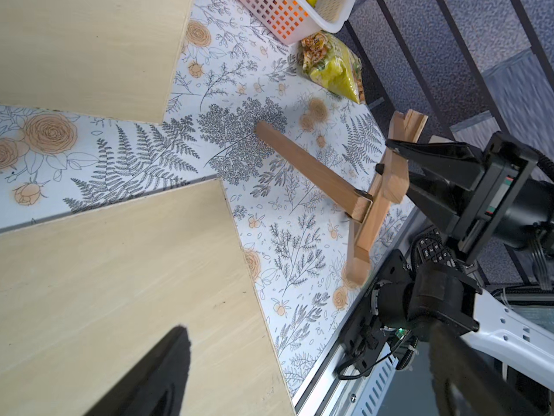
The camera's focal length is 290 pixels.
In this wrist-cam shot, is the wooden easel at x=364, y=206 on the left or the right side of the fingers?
right
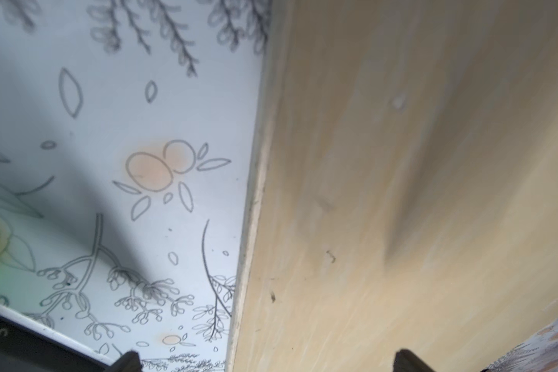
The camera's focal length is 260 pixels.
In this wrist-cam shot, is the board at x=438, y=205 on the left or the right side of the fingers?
right
